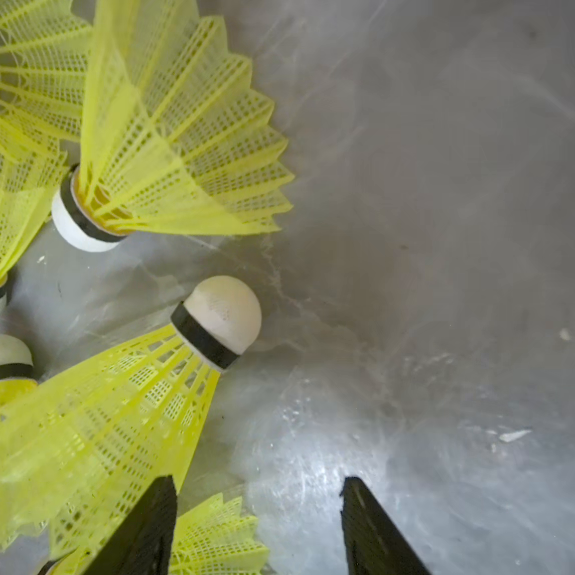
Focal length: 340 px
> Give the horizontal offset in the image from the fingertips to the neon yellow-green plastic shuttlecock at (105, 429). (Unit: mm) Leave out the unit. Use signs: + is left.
45
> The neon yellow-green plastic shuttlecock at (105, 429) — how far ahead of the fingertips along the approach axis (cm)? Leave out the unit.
1.3
